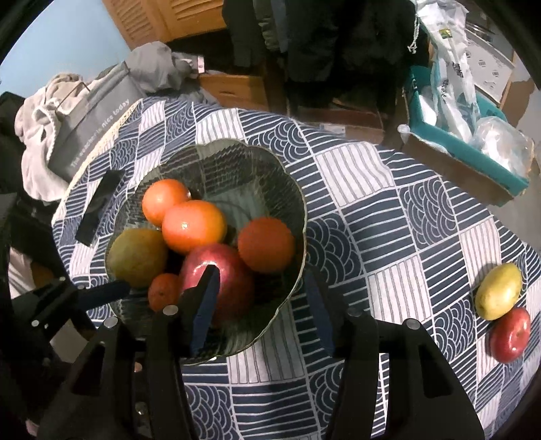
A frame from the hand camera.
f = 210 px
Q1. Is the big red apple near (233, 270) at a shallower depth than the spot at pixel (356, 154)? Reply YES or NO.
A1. YES

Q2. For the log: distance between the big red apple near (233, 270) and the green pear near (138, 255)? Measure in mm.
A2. 107

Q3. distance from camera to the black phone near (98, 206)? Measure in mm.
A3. 300

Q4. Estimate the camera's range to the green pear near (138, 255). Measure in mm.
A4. 183

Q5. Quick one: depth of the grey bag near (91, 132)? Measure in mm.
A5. 358

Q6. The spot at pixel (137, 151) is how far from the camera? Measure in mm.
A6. 342

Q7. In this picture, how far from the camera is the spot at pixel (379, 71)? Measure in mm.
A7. 342

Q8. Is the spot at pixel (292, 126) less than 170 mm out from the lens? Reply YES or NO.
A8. NO

